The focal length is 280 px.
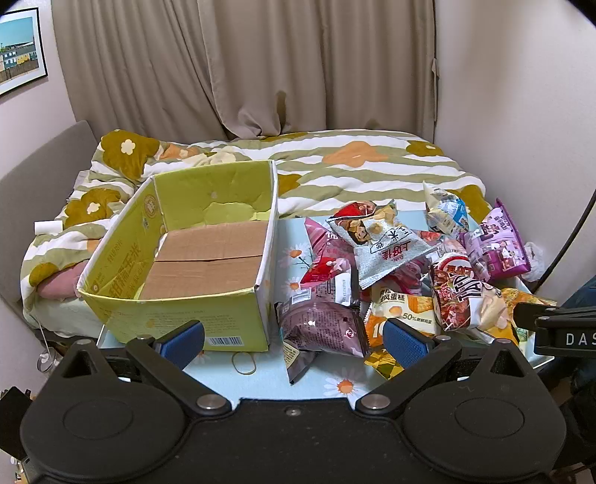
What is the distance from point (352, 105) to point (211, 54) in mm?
810

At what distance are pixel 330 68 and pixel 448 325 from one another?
148.7 centimetres

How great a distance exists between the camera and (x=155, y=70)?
3.674 ft

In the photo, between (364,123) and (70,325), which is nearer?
(70,325)

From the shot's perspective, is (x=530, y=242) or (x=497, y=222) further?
(x=530, y=242)

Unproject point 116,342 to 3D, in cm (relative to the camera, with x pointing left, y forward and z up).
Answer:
(26.3, 33.9, -12.3)

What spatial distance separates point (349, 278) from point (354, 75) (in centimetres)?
139.4

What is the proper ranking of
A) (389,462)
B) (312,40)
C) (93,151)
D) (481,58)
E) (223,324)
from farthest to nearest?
(93,151) > (312,40) > (481,58) > (223,324) > (389,462)

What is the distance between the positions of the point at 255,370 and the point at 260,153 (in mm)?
1081

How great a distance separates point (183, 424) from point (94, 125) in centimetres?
189.9

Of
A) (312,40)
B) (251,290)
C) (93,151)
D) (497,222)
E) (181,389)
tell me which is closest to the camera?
(181,389)

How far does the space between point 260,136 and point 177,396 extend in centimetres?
148.1

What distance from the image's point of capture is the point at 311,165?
108.1 centimetres

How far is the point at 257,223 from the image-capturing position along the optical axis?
1.719ft

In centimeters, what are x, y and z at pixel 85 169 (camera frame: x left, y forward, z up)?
(117.4, 117.9, 50.5)

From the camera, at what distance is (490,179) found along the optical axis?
96.9 cm

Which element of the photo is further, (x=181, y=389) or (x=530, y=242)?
(x=530, y=242)

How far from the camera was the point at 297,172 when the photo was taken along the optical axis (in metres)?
1.041

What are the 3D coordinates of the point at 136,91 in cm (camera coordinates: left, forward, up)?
(89.3, 117.9, 95.1)

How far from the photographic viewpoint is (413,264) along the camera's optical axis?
35.4 cm

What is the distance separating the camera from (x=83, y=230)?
757 mm

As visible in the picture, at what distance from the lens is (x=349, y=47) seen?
1.129 metres

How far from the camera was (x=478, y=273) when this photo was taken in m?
0.344
